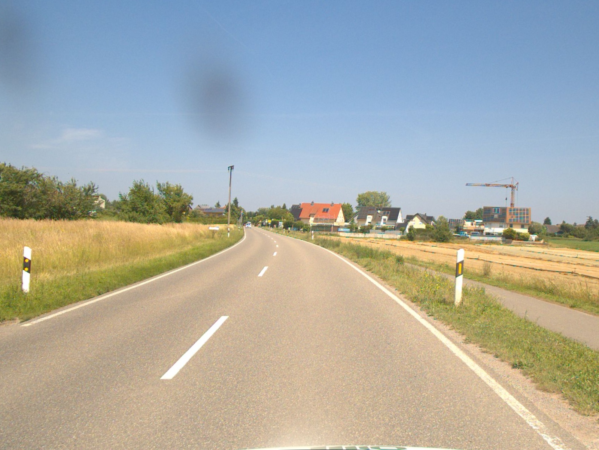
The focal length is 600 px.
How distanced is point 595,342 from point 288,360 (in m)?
5.44

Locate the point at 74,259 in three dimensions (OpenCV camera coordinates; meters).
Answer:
(-8.22, 1.19, 22.52)

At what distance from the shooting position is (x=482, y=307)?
1124 centimetres

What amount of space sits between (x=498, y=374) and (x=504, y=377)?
92 mm

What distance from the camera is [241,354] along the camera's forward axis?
732cm

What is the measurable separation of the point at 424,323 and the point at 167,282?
895cm

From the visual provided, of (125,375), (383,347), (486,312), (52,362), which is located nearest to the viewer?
(125,375)

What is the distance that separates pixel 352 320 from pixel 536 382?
4.07 m

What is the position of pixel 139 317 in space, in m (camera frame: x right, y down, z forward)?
(-2.70, 1.49, 10.31)

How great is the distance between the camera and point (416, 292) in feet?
41.8

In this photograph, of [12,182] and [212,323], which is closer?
[212,323]

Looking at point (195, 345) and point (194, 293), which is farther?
point (194, 293)

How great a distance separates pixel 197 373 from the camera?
6.34 metres

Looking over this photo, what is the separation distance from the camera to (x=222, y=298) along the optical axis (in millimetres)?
12804

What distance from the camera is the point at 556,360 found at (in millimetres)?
6714

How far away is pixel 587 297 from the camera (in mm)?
17376

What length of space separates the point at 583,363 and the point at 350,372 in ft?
8.59

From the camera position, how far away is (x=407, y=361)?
6.86m

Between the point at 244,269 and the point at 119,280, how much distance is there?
20.1 ft

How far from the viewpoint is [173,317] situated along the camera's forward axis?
33.7ft

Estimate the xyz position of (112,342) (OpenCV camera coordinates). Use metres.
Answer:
(-2.43, 1.46, 8.02)

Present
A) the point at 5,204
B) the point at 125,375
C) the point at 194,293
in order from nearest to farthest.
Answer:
the point at 125,375 < the point at 194,293 < the point at 5,204

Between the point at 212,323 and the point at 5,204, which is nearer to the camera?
the point at 212,323
